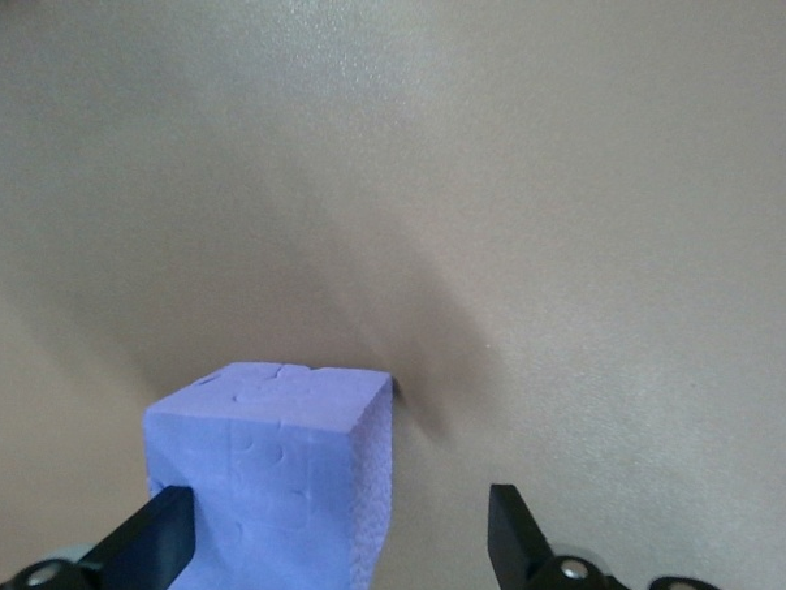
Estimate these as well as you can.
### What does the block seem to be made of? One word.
Foam

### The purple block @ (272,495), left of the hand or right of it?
left

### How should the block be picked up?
Gently, by two opposite sides

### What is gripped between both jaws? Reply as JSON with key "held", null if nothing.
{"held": null}

